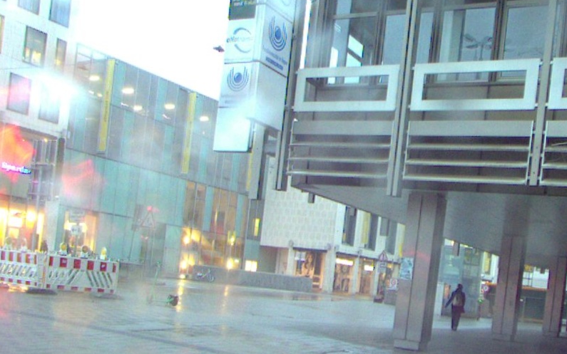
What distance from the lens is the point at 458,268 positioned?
42.1 metres

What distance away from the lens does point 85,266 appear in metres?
20.2

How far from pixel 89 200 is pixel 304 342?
9.44 metres

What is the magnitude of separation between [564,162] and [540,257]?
58.2 feet

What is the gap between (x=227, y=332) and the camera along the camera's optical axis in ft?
45.0

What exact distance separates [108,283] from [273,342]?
9.10 meters

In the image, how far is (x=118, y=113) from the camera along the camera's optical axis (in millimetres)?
64251

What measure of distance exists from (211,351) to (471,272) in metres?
34.9

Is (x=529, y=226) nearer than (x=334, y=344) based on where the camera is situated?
No

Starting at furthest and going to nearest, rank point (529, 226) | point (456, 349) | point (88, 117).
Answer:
point (88, 117)
point (529, 226)
point (456, 349)

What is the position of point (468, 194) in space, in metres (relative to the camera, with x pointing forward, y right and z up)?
(13.48, 3.59, -0.31)

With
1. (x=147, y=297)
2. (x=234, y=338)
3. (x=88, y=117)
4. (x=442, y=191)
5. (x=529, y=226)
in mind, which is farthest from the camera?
(x=88, y=117)

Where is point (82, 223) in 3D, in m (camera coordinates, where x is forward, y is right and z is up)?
(21.99, -6.11, -1.41)

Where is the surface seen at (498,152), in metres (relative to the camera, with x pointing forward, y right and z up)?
(12.30, 3.79, 0.42)

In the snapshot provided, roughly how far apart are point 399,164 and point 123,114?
179ft

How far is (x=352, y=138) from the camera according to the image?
1473 cm

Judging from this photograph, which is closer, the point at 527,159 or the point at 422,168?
the point at 527,159

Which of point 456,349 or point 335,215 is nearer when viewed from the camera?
point 456,349

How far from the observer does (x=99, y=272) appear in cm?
2046

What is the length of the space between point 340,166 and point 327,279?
60517mm

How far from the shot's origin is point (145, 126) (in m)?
66.6

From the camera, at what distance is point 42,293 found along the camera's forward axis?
1927cm

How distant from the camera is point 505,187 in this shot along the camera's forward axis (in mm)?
12835
